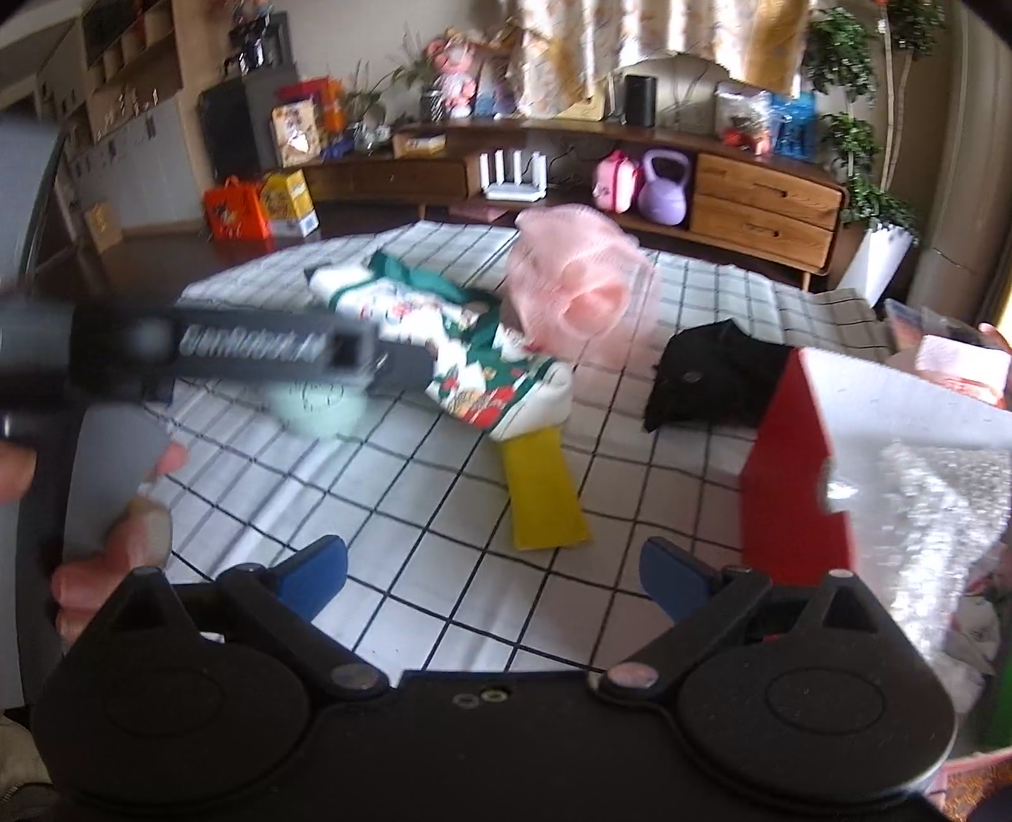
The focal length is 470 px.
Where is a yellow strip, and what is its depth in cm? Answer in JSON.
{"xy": [544, 499], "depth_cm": 27.1}
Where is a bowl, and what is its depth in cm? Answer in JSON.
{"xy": [315, 411], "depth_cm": 30.4}
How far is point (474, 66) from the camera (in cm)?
152.2
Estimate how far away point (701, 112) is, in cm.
135.8
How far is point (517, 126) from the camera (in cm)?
146.4
